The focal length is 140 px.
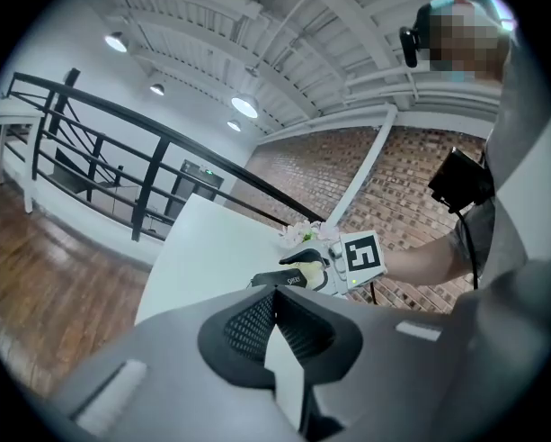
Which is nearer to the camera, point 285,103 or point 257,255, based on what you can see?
point 257,255

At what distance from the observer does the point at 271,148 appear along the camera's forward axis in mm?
3831

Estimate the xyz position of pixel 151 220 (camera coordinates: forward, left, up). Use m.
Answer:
(3.400, 3.933, 0.005)

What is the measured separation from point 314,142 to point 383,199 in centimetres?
169.9

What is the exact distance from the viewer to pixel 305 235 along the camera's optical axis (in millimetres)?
418

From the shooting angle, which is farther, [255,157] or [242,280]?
[255,157]

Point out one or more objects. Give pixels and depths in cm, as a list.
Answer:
- case (279,278): 26.3 cm

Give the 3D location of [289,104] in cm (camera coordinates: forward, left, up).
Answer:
(263.4, -35.6, 277.9)

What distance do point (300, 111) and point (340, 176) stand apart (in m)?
1.892

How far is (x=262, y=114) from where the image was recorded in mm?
3601

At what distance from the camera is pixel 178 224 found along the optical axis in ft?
1.011

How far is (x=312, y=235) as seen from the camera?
397 mm

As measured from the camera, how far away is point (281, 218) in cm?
211.9

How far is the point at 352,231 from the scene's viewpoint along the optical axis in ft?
3.815

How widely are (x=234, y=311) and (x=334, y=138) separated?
2.355m

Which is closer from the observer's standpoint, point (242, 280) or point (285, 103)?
point (242, 280)

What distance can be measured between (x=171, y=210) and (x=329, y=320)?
21.595ft

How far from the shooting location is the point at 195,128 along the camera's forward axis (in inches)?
157.07
